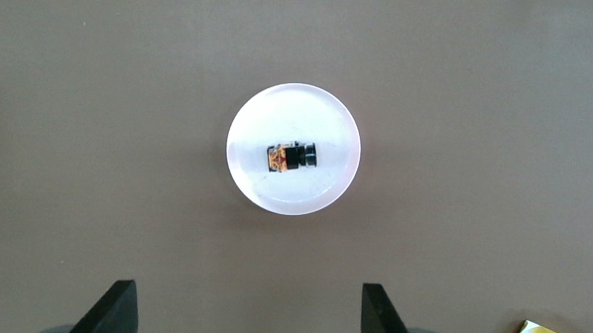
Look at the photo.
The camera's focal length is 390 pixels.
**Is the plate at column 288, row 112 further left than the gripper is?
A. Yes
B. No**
B. No

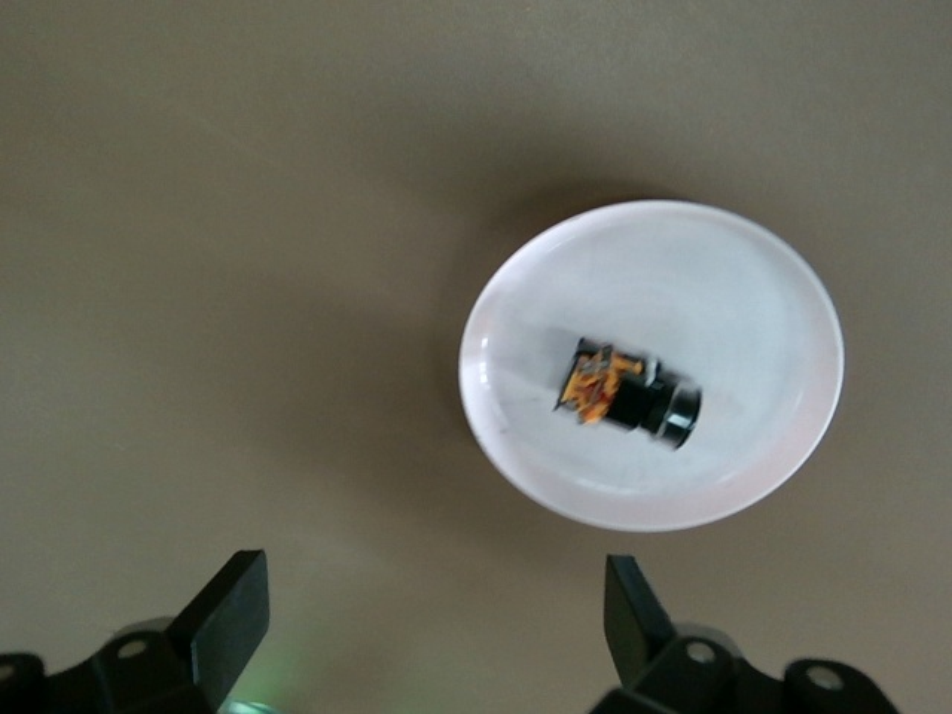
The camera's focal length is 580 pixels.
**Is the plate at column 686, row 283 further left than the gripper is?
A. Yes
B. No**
B. No

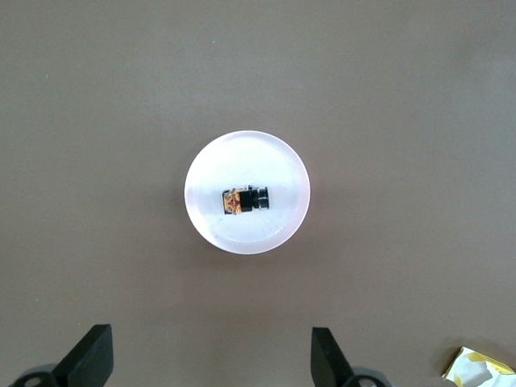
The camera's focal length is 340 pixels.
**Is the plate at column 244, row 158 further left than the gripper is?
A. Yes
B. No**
B. No

